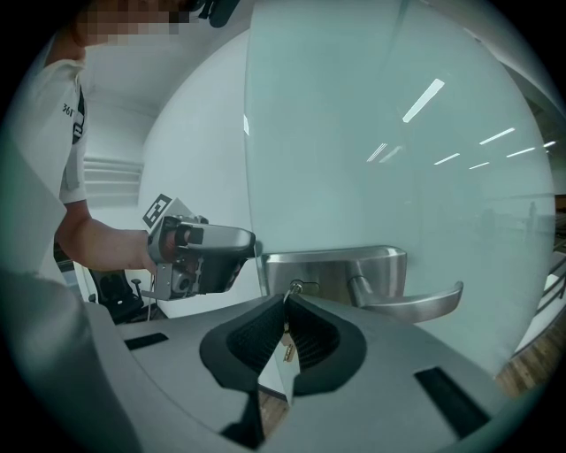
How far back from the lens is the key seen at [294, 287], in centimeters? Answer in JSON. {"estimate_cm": 15.2}
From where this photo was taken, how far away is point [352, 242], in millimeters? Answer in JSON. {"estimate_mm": 142}
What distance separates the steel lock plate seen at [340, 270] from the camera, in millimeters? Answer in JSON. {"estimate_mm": 136}
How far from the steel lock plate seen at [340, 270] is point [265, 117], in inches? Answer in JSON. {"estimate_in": 9.1}
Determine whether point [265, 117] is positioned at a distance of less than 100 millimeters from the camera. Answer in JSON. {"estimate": false}
